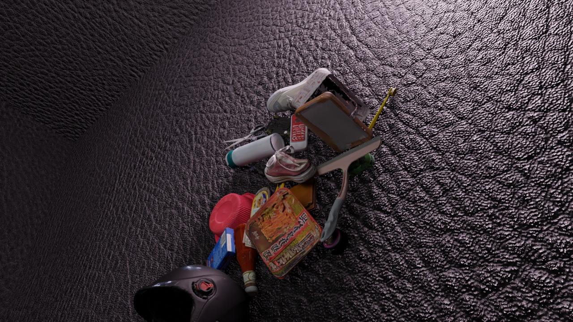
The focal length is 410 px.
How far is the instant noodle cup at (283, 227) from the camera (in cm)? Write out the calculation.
Edge pixels: (259, 254), (305, 208)
Actual span across the view: about 16.3 cm
Apparent span = sqrt((305 - 259)^2 + (254 - 208)^2) = 65 px
Depth = focal length * actual span / apparent span = 410 * 16.3 / 65 = 102.8 cm
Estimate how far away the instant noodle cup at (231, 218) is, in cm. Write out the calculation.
Edge pixels: (209, 225), (254, 196)
Actual span across the view: about 16.5 cm
Apparent span = sqrt((254 - 209)^2 + (225 - 196)^2) = 54 px
Depth = focal length * actual span / apparent span = 410 * 16.5 / 54 = 125.3 cm
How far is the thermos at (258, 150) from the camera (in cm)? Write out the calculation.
Edge pixels: (226, 163), (283, 140)
Actual span across the view: about 20.5 cm
Apparent span = sqrt((283 - 226)^2 + (163 - 140)^2) = 61 px
Depth = focal length * actual span / apparent span = 410 * 20.5 / 61 = 137.8 cm
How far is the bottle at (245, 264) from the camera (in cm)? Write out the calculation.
Edge pixels: (242, 223), (252, 296)
Actual span across the view: about 19.7 cm
Apparent span = sqrt((252 - 242)^2 + (296 - 223)^2) = 74 px
Depth = focal length * actual span / apparent span = 410 * 19.7 / 74 = 109.1 cm
